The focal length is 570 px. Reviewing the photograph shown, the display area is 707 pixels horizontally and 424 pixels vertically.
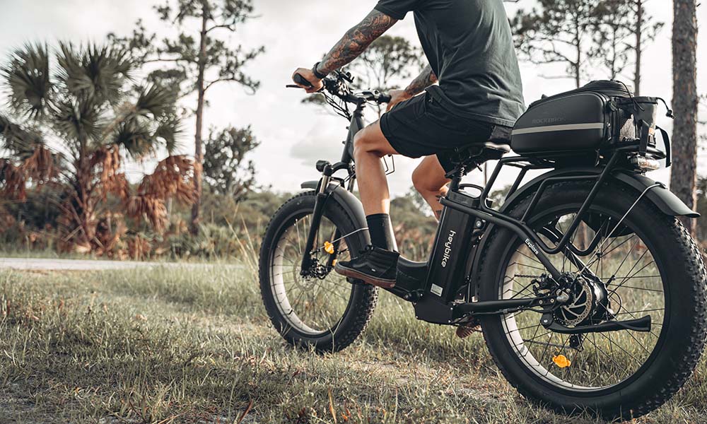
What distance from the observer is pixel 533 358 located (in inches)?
95.1

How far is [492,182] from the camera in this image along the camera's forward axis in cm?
251

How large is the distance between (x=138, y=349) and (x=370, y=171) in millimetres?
1467

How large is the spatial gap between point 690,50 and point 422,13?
657 centimetres

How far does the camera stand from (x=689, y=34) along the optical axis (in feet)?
24.9

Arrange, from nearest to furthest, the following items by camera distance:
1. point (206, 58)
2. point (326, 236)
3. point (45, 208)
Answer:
1. point (326, 236)
2. point (45, 208)
3. point (206, 58)

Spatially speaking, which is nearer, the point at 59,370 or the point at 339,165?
the point at 59,370

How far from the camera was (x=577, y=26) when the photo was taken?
18.9 metres

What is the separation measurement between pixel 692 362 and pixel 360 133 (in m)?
1.79

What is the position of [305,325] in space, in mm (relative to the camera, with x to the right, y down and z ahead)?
(-302, 719, 3639)

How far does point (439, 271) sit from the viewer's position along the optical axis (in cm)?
269

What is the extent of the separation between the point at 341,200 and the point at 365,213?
322mm

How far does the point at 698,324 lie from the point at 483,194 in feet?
3.16

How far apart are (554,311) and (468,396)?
0.56 m

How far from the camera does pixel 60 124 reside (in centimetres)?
1099

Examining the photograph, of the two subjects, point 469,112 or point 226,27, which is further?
point 226,27

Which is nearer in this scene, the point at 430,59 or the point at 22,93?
the point at 430,59

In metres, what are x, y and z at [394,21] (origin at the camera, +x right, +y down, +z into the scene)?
(0.19, -0.91, 2.73)

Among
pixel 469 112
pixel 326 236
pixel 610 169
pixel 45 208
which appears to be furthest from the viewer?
pixel 45 208

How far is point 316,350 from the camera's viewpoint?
3.29 m

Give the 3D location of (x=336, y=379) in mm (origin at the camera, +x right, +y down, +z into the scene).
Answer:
(-76, 768, 2627)

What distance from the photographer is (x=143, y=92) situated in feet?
38.1

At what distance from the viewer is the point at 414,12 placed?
2.78 m
